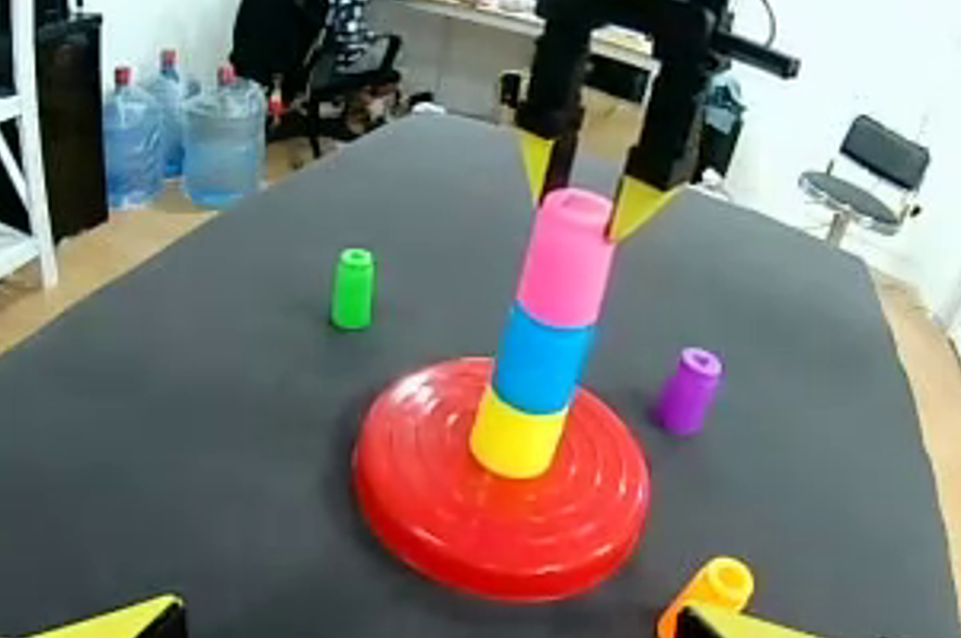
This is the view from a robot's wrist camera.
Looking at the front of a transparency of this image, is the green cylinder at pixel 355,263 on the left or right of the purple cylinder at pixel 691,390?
left

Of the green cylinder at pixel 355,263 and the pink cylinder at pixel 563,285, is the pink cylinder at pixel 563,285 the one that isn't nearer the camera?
no

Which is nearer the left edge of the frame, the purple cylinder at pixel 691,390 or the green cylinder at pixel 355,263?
the green cylinder

